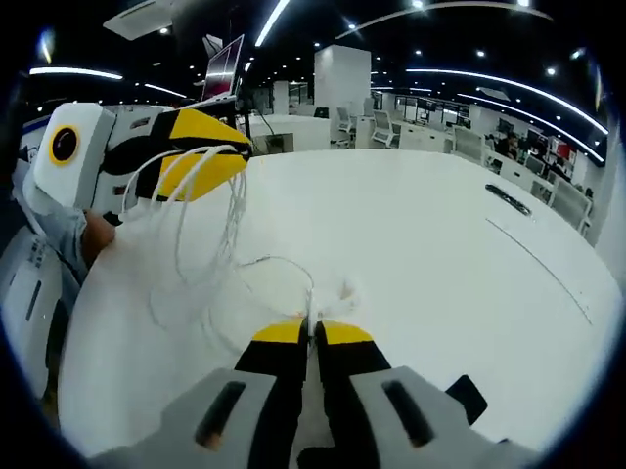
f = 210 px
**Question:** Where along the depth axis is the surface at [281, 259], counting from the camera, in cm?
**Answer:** 19.1 cm.

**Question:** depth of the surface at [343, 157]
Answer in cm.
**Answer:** 50.4 cm.

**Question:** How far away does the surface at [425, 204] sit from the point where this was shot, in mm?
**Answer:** 290 mm.

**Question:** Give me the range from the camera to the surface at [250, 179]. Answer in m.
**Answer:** 0.373 m.

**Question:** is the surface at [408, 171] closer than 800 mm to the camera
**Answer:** Yes.

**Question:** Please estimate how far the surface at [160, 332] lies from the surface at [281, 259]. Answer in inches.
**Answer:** 5.1 in.

